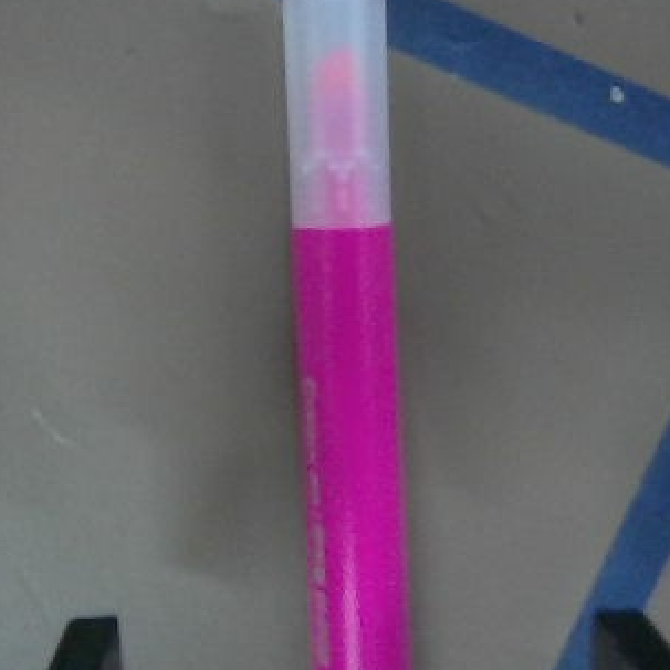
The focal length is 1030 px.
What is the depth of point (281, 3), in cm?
16.1
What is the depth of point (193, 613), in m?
0.17
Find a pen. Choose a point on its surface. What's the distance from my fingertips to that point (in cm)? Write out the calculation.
Where the fingertips would meet: at (352, 660), depth ≈ 16.0 cm
Pen: at (332, 23), depth ≈ 15.4 cm
Ahead = object depth − fingertip depth = 15.4 − 16.0 = -0.6 cm
Right of the fingertips ≈ -0.3 cm
Down from the fingertips ≈ -9.7 cm
Straight-line distance = √(ahead² + right² + down²) = √((-0.6)² + (-0.3)² + (-9.7)²) = 9.7 cm
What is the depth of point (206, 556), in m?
0.17
